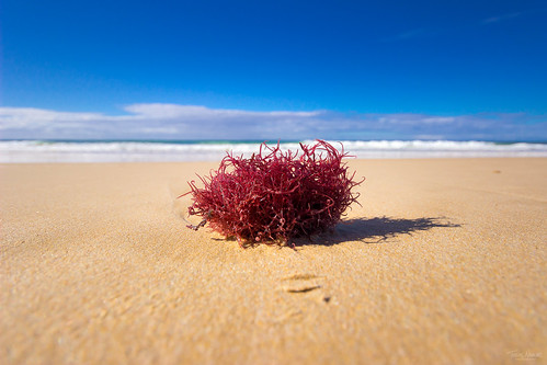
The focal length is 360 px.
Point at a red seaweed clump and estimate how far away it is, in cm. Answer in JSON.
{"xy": [275, 193], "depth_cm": 27.0}
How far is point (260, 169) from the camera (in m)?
0.283
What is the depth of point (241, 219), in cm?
28.0
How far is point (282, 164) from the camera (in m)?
0.282
